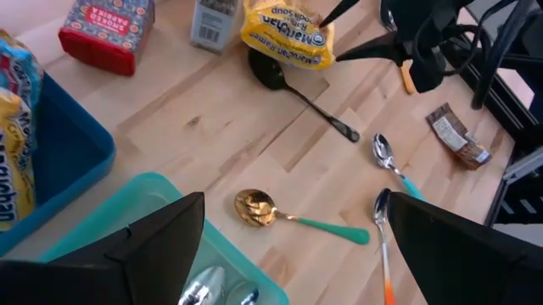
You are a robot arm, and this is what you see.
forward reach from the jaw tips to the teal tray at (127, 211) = 14.5 cm
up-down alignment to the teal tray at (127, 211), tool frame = down by 9.4 cm
